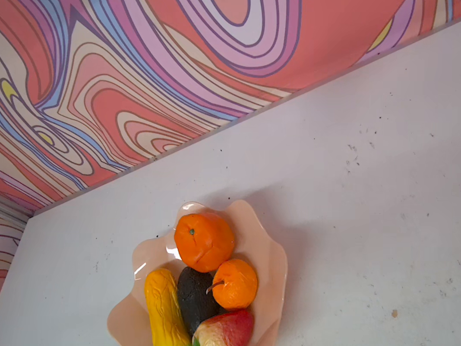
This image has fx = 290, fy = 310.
Tell me how wide the small orange at (204, 238) is. [centimetres] Answer in JSON.
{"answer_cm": 7.0}
Give me the range from the camera to the yellow elongated fruit at (170, 337). [centimetres] Answer in JSON.
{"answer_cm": 34.6}
Taking depth into account, what's the distance between the yellow elongated fruit at (170, 337) and the small orange at (204, 238) (centimetres)? Answer in JSON.
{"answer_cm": 11.7}
